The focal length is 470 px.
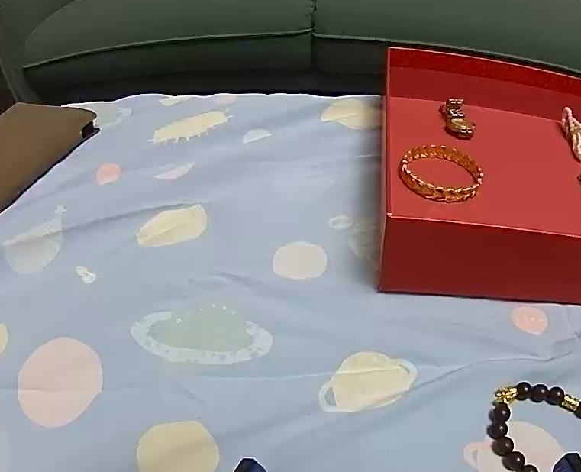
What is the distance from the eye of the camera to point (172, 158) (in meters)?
0.346

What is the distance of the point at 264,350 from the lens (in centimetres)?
21.5

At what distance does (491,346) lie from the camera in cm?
20.5

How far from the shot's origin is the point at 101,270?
266 mm

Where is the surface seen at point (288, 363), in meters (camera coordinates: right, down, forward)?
(-0.001, 0.057, 0.209)

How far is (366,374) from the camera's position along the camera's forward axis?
201 millimetres

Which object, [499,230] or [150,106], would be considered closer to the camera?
[499,230]

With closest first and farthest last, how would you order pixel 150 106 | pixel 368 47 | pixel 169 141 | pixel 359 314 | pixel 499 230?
pixel 499 230
pixel 359 314
pixel 169 141
pixel 150 106
pixel 368 47

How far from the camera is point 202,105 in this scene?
415mm

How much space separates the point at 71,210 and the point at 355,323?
220 millimetres

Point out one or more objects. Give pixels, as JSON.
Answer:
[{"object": "beaded bracelet", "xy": [551, 436]}]

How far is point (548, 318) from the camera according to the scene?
0.705ft

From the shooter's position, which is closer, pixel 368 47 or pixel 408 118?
pixel 408 118

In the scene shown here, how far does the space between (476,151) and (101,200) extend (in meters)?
0.273

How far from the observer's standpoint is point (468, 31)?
77.8 centimetres

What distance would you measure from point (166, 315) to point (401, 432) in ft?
0.428

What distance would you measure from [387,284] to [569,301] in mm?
100

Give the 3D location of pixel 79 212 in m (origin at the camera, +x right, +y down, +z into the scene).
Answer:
(-0.149, -0.023, 0.311)
